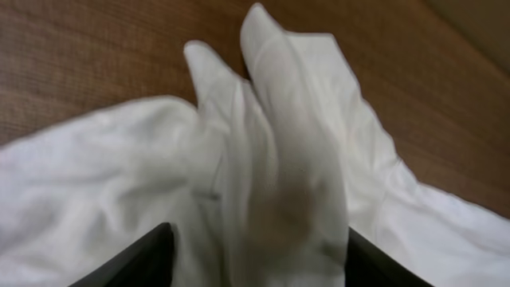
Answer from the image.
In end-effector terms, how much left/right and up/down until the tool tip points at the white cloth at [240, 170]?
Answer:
Adjust 0.2 inches to the left and 0.7 inches up.
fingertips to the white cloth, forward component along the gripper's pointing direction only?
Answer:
0.7 inches in the pointing direction.
